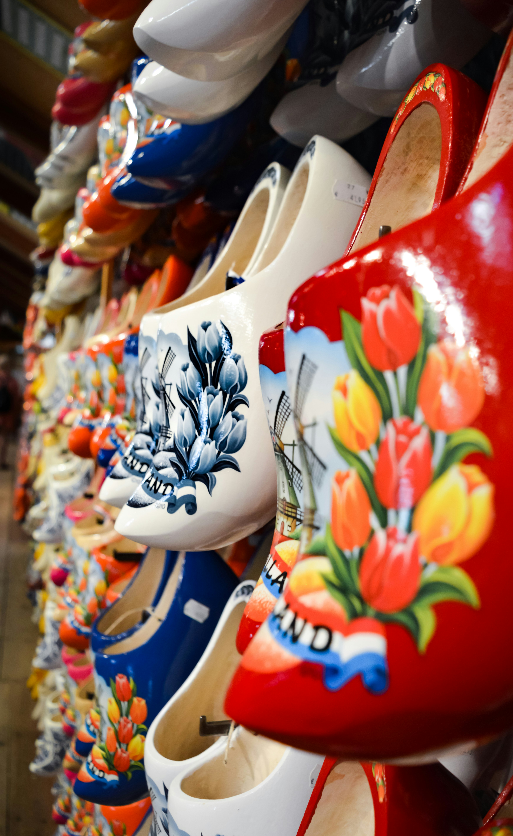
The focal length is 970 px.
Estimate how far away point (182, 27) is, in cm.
55.6
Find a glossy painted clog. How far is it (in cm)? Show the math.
Location: (233, 371)
Edges: (166, 545), (327, 140)
Apparent span = sqrt((327 - 166)^2 + (545 - 140)^2) = 436 px
Real span: about 26.0 cm
Distance from the camera = focal length * real span / apparent span = 970 * 26.0 / 436 = 57.8 cm
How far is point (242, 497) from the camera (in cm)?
56.0
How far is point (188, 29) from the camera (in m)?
0.556
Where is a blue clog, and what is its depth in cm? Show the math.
Location: (151, 675)
Edges: (88, 800), (211, 552)
Apparent span = sqrt((211 - 88)^2 + (800 - 552)^2) = 277 px
Real span: about 22.1 cm
Distance from the camera = focal length * real span / apparent span = 970 * 22.1 / 277 = 77.4 cm
